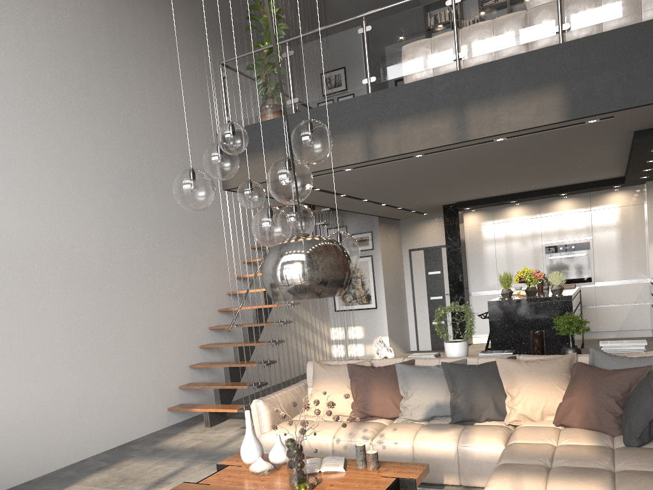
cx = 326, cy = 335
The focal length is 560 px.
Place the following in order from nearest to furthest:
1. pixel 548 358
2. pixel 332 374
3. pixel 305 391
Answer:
pixel 548 358
pixel 332 374
pixel 305 391

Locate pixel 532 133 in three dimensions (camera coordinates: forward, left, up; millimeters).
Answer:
(4823, -1777, 1752)

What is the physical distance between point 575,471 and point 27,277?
16.0 feet

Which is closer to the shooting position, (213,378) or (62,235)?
(62,235)

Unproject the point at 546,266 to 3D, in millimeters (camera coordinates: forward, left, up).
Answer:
(9073, -3582, 1130)

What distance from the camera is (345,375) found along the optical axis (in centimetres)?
489

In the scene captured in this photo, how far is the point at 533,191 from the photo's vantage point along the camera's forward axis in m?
8.61

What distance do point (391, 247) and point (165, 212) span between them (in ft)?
16.4

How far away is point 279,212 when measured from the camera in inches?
126

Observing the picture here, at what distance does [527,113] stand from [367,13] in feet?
5.92

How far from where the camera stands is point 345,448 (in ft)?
14.1

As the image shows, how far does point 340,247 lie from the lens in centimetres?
189

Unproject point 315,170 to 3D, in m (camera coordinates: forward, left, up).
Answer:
(5.52, 0.11, 1.63)

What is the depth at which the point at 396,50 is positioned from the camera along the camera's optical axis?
509cm

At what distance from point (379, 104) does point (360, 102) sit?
19 centimetres

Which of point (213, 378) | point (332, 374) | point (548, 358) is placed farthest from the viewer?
point (213, 378)

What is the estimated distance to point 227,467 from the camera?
3816 mm

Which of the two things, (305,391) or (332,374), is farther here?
(305,391)

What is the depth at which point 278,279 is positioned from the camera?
1831mm

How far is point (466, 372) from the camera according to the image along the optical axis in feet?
14.3

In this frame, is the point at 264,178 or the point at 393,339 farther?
the point at 393,339

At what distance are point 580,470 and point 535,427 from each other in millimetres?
882

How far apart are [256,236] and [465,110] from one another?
8.68 feet
